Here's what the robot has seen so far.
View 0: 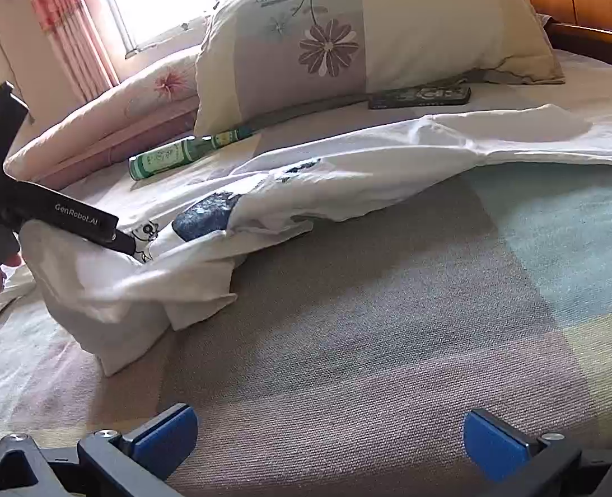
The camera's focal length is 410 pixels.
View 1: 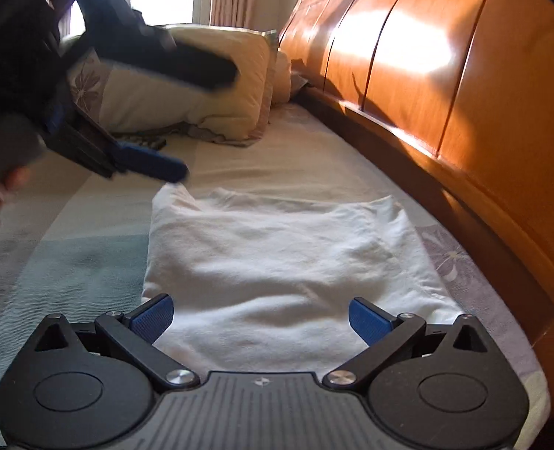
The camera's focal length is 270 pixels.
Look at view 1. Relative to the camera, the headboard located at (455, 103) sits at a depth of 30cm.
